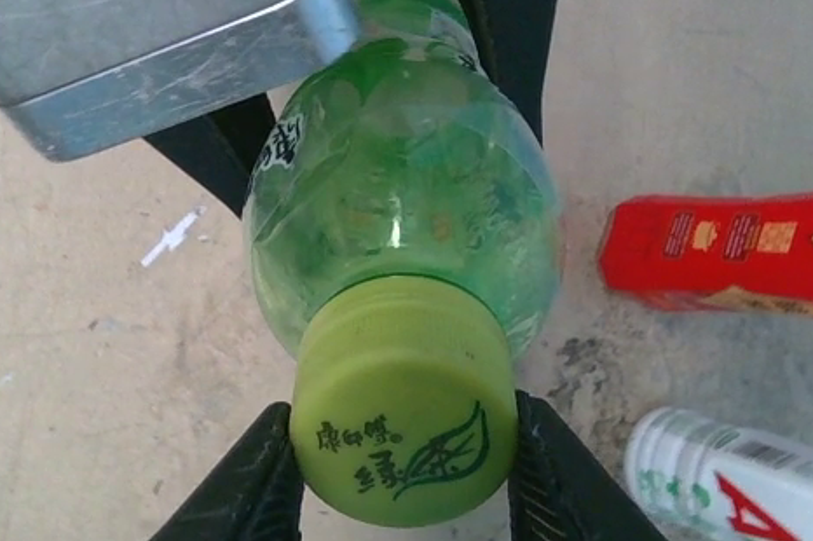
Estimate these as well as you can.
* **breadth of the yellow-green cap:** 0.029 m
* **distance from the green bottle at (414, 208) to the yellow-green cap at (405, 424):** 0.032 m
